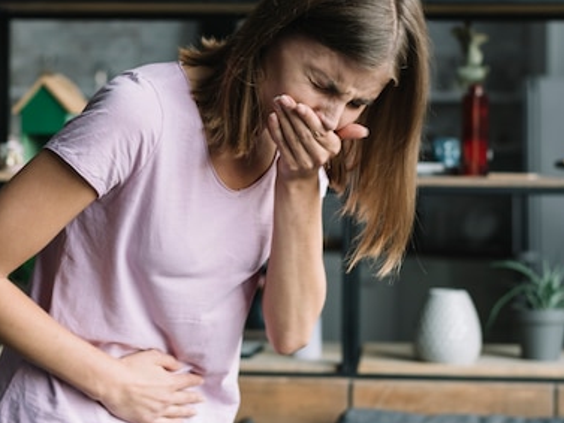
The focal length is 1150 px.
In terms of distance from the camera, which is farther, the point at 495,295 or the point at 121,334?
the point at 495,295

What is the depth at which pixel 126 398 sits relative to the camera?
4.35 feet

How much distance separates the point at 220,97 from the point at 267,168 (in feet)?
0.40

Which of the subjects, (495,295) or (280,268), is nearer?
(280,268)

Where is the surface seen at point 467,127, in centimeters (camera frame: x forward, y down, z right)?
(268, -20, 43)

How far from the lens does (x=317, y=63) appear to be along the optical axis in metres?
1.28

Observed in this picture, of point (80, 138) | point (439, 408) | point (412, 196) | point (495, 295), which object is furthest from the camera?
point (495, 295)

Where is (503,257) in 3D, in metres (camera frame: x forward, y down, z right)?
(5.62, 0.23, 1.08)

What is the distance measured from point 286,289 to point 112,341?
232 millimetres

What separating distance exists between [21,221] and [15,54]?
5.36 m

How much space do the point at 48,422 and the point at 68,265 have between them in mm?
182

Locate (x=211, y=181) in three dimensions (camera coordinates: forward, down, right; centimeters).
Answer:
(132, -3, -8)

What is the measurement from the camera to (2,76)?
3.03 m

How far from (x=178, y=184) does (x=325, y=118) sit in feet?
0.60

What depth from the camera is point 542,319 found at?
2.64m

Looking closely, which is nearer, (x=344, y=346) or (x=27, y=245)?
(x=27, y=245)

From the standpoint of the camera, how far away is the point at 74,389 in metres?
1.33

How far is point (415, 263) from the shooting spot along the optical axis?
5615 mm

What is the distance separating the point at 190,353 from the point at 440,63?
5021 mm

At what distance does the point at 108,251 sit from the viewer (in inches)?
51.4

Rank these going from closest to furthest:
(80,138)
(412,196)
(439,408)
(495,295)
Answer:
1. (80,138)
2. (412,196)
3. (439,408)
4. (495,295)

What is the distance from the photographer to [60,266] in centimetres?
132

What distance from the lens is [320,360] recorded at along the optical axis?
8.81ft
